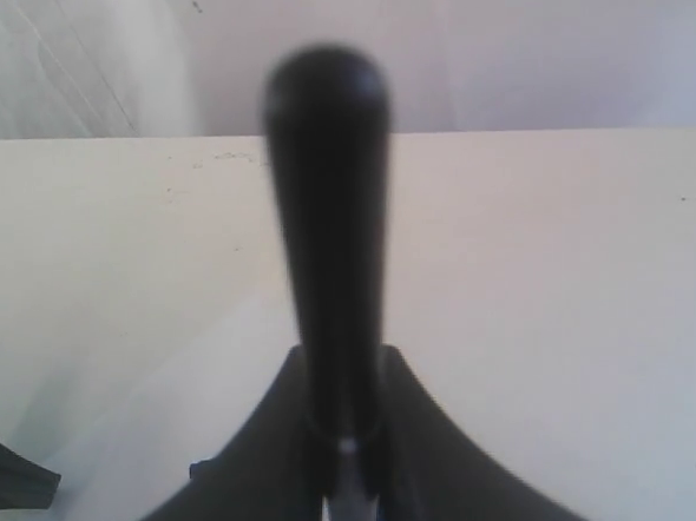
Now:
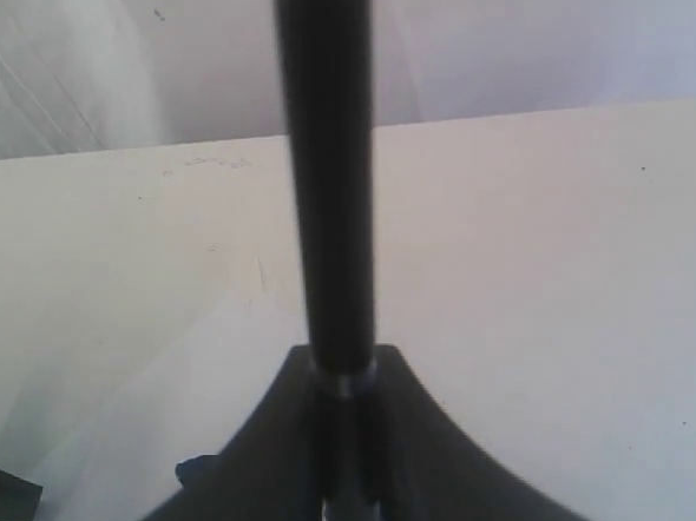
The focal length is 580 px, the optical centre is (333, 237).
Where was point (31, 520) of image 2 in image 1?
[48, 506]
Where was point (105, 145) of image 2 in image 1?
[137, 129]
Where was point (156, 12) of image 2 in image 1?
[194, 3]
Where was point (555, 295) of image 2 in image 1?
[577, 326]
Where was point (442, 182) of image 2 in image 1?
[471, 197]
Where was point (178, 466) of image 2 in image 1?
[192, 465]
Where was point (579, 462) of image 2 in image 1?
[589, 502]
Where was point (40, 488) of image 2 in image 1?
[58, 476]
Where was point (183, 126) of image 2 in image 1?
[215, 116]
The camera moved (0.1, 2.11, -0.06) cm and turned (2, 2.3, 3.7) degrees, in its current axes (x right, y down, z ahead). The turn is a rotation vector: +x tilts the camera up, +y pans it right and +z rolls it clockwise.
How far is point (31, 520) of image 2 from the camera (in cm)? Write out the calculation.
Same point in image 1: (48, 506)
Lens distortion: small
Without the rotation = (48, 506) rotated by (-2, -2.3, -3.7) degrees = (33, 556)
Parallax in y = 556 - 520 = 36 px
Pixels from centre = 556 - 237 = 319 px
Depth = (focal length * move down - pixels from centre * move ahead) / parallax = (580 * 2.11 - 319 * (-0.06)) / 36 = (1223.8 - (-19.14)) / 36 = 1242.94 / 36 = 34.5 cm
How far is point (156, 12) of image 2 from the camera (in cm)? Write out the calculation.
Same point in image 1: (194, 3)
Lens distortion: small
Without the rotation = (194, 3) rotated by (-2, -2.3, -3.7) degrees = (157, 34)
Parallax in y = 34 - 12 = 22 px
Pixels from centre = 34 - 237 = -203 px
Depth = (focal length * move down - pixels from centre * move ahead) / parallax = (580 * 2.11 - (-203) * (-0.06)) / 22 = (1223.8 - 12.18) / 22 = 1211.62 / 22 = 55.1 cm
